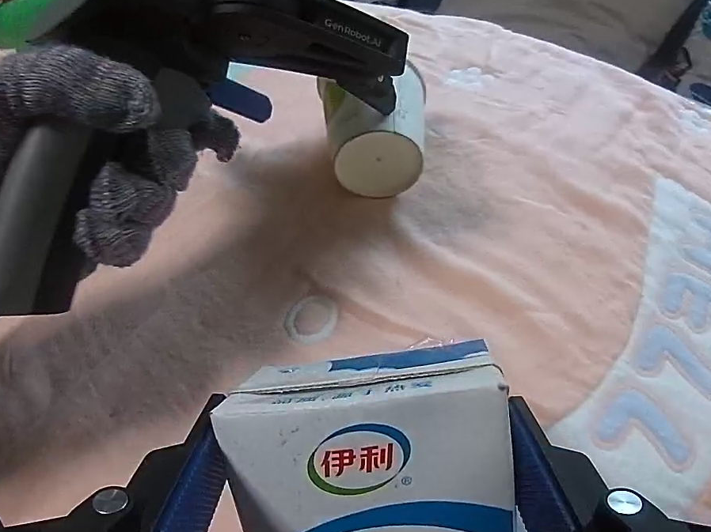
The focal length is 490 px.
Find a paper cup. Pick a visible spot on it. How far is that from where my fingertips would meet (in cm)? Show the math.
Where the fingertips would meet: pixel (370, 413), depth ≈ 12.9 cm
Paper cup: pixel (378, 152), depth ≈ 26.4 cm
Forward = object depth - fingertip depth = 26.4 - 12.9 = 13.5 cm
Right of the fingertips ≈ 0.5 cm
Down from the fingertips ≈ -10.6 cm
Total distance = √(forward² + right² + down²) = √(13.5² + 0.5² + (-10.6)²) = 17.2 cm
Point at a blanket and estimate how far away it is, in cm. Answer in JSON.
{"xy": [629, 245], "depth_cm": 26.1}
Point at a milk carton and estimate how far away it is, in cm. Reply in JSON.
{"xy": [369, 473], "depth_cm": 9.6}
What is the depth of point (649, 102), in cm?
36.8
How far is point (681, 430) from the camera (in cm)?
18.5
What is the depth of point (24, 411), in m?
0.200
